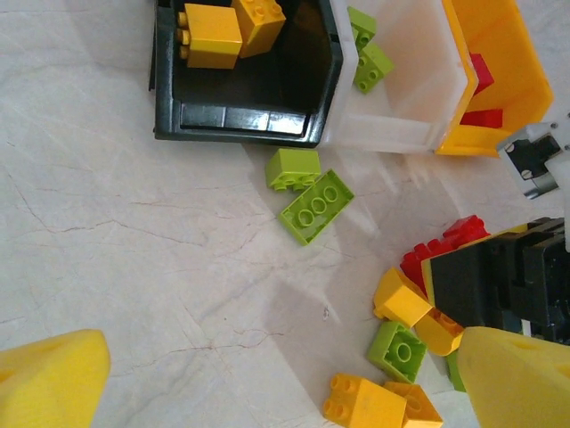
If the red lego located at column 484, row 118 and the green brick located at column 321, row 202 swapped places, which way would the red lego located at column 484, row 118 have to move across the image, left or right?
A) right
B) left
B)
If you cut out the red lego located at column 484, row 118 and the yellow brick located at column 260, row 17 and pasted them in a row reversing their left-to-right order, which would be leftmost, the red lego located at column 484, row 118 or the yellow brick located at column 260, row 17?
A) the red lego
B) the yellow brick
A)
